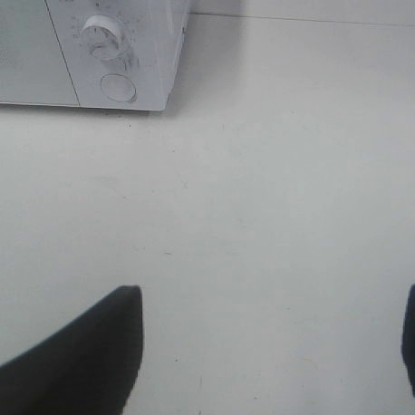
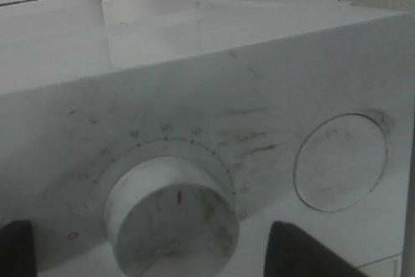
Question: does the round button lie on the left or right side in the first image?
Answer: Left.

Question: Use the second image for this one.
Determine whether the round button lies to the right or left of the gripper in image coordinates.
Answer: Right.

